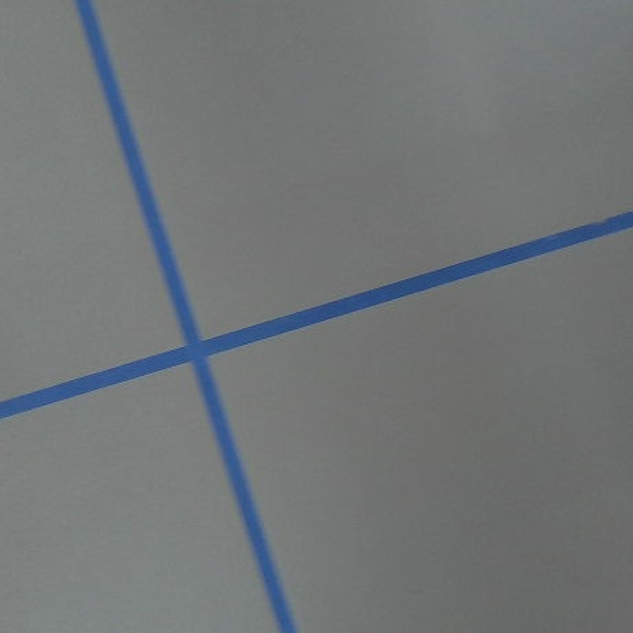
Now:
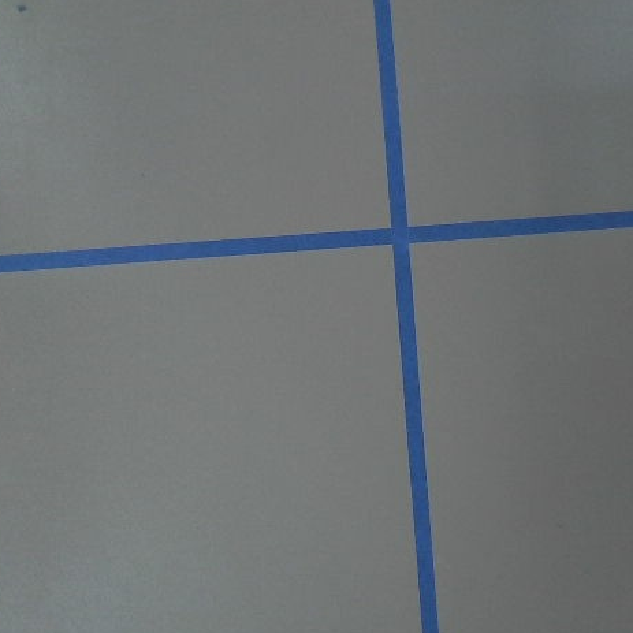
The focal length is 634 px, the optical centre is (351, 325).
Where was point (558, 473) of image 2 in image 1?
[330, 559]
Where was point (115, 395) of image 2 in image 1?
out of view
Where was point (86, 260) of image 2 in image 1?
out of view
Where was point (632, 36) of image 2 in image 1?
[311, 134]
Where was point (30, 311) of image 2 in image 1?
out of view
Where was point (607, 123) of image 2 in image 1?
[305, 221]
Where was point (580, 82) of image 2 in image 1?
[271, 188]
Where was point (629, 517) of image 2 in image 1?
[407, 585]
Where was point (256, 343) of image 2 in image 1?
[18, 499]
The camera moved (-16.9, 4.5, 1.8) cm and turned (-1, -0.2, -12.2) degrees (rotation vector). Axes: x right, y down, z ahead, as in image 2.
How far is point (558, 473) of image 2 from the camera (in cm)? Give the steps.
Same point in image 1: (330, 559)
Lens distortion: small
With the camera's turn undone = (330, 559) rotated by (1, 0.2, 12.2) degrees = (285, 537)
Shift in x = 285 − 558 = -273 px
Pixels from centre = 285 − 351 = -66 px
Depth = (focal length × move right − pixels from centre × move ahead) / shift = (634 × (-16.9) − (-66) × 1.8) / (-273) = (-10714.6 − (-118.8)) / (-273) = -10595.8 / (-273) = 38.8 cm
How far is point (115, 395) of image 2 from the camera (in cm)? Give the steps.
Same point in image 1: out of view, so can't triangulate
Estimated depth ≈ 38.0 cm
